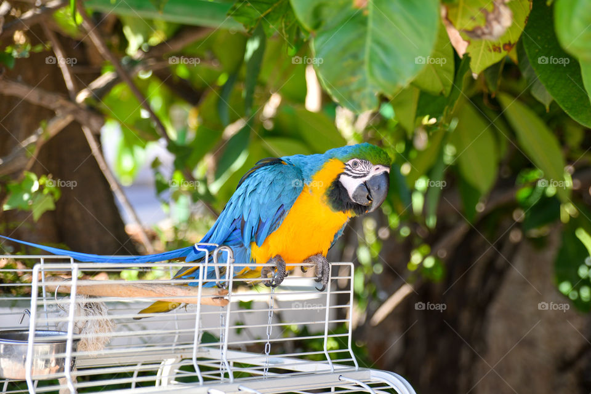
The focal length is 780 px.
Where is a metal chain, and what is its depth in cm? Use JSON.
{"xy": [268, 335], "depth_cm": 137.1}
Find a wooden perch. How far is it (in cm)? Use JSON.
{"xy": [142, 291], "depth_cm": 129.0}
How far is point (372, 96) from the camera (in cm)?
111.8
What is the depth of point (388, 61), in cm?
112.3
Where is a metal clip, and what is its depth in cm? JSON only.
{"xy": [227, 263], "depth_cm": 131.2}
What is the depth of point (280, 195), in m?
1.61
